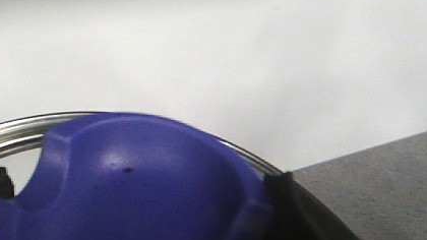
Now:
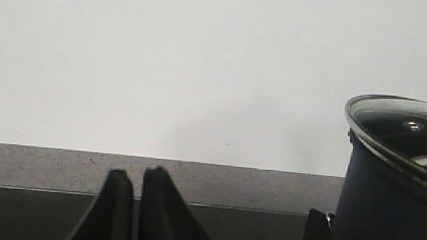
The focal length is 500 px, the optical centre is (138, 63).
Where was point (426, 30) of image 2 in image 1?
[189, 51]
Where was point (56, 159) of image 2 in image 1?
out of view
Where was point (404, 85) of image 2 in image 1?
[179, 112]
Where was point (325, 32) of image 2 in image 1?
[81, 83]
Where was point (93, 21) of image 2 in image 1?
out of view
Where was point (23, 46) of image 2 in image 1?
out of view
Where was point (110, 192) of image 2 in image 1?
on the gripper
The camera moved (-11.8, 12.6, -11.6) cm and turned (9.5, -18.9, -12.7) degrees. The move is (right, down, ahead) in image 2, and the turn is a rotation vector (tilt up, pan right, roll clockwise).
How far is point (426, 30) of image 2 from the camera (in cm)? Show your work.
Match in image 1: (189, 51)
Lens distortion: small
With the camera's turn undone = (189, 51) rotated by (-9.5, 18.9, 12.7) degrees = (361, 170)
Shift in y = 170 - 30 = 140 px
Pixels from centre = 170 - 63 = 107 px
Depth = (focal length * move down - pixels from centre * move ahead) / shift = (500 * 12.6 - 107 * (-11.6)) / 140 = (6300 - (-1241.2)) / 140 = 7541.2 / 140 = 53.9 cm
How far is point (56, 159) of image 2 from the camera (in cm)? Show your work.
Match in image 1: out of view, so can't triangulate
Estimated depth ~ 55.5 cm
